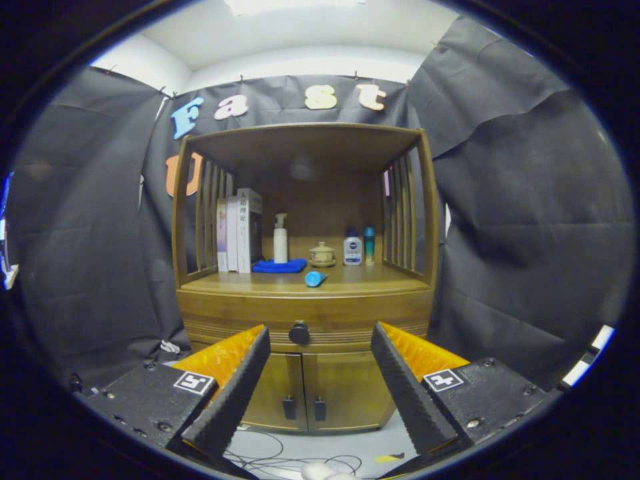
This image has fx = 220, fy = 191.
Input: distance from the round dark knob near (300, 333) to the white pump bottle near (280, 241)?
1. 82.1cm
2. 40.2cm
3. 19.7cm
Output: 2
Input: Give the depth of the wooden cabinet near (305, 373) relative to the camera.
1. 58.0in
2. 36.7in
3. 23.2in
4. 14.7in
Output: 4
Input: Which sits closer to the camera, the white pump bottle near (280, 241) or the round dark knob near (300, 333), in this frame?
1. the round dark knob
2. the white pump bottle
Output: 1
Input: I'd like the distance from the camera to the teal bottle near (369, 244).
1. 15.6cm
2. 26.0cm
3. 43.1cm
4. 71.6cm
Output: 4
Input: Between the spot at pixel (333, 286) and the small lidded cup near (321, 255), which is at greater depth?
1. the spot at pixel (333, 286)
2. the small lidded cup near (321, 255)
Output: 2
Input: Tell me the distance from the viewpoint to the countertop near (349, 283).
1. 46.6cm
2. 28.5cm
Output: 1
